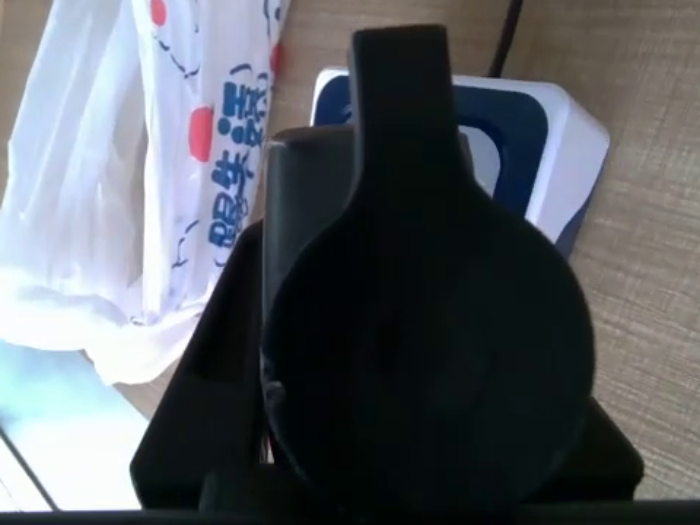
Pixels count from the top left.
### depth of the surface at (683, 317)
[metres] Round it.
0.14 metres from the camera.

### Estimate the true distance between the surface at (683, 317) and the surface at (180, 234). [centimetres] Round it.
My estimate is 23 centimetres.

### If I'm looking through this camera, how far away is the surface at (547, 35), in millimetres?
Looks like 168 millimetres.

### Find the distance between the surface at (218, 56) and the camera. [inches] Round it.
Somewhere near 10 inches.

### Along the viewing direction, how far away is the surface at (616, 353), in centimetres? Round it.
Looks like 15 centimetres.

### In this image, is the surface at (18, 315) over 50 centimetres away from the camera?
nope

